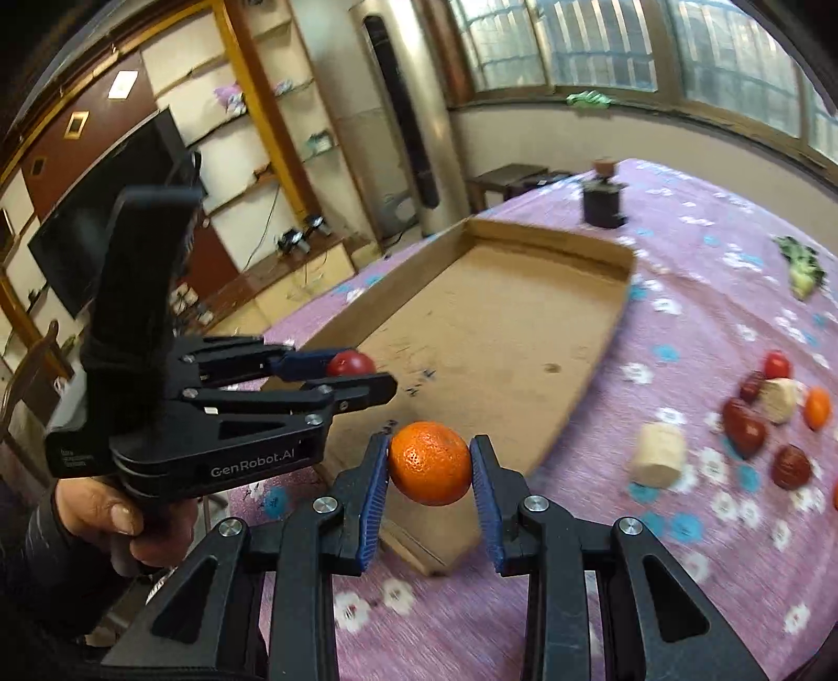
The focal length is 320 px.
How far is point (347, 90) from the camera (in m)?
1.330
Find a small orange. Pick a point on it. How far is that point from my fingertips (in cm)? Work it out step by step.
Where the fingertips would meet: pixel (428, 447), depth ≈ 12.9 cm
Small orange: pixel (431, 464), depth ≈ 10.6 cm
Forward = object depth - fingertip depth = 10.6 - 12.9 = -2.3 cm
Right of the fingertips ≈ 0.1 cm
Down from the fingertips ≈ -0.1 cm
Straight-line distance = sqrt(forward^2 + right^2 + down^2) = sqrt((-2.3)^2 + 0.1^2 + (-0.1)^2) = 2.3 cm
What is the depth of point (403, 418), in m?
0.215
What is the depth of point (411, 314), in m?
0.292
